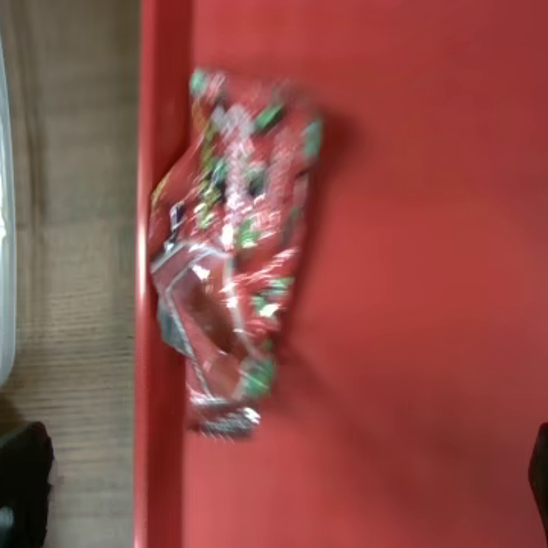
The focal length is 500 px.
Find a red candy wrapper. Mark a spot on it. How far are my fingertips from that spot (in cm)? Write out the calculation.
Where the fingertips would meet: pixel (290, 449), depth ≈ 9.5 cm
Red candy wrapper: pixel (229, 195), depth ≈ 17.3 cm
Ahead = object depth − fingertip depth = 17.3 − 9.5 = 7.8 cm
Right of the fingertips ≈ -2.2 cm
Down from the fingertips ≈ -6.1 cm
Total distance = √(ahead² + right² + down²) = √(7.8² + (-2.2)² + (-6.1)²) = 10.1 cm
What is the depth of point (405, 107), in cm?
18.4
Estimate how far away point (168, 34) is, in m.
0.179
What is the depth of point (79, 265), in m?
0.195
